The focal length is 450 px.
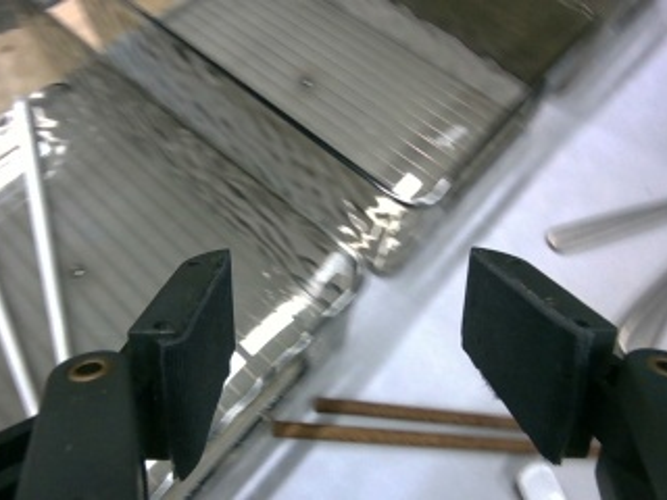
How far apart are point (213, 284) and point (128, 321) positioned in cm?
16.4

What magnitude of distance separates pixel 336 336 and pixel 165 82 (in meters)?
0.177

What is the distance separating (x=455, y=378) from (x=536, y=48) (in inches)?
7.70

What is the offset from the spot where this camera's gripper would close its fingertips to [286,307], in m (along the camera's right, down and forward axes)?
(-0.029, 0.022, 0.119)

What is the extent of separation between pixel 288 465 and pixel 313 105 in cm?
21.2

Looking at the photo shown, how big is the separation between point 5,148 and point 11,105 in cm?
3.3

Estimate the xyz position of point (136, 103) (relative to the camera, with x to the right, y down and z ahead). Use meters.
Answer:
(-0.127, -0.095, 0.286)

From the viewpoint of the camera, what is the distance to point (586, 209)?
0.269 m

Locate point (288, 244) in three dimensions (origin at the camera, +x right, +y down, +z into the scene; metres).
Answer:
(-0.025, -0.003, 0.246)

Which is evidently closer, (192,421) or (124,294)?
(192,421)

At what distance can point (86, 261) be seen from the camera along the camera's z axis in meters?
0.238

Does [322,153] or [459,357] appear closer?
[322,153]

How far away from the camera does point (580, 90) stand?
310mm

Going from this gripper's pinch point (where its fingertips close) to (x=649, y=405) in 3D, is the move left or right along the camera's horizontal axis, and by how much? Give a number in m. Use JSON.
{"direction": "right", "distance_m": 0.037}

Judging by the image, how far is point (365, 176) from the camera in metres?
0.180

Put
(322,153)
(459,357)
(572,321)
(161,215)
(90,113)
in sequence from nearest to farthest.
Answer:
(572,321) → (322,153) → (459,357) → (161,215) → (90,113)

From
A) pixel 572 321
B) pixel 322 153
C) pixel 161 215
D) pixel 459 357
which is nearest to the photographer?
pixel 572 321

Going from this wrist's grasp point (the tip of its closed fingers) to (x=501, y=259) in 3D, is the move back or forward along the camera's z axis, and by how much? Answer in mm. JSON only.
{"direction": "back", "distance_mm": 18}

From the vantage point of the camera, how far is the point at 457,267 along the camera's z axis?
9.80 inches

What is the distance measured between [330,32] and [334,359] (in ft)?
0.768

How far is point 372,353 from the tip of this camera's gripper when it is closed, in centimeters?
12.2

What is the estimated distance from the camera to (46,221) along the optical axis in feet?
0.813

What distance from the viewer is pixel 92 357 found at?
0.222 feet

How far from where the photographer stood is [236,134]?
24.1 centimetres

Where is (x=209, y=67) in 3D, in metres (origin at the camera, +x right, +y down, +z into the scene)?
(-0.057, -0.084, 0.206)

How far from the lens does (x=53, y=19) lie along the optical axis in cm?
22.5
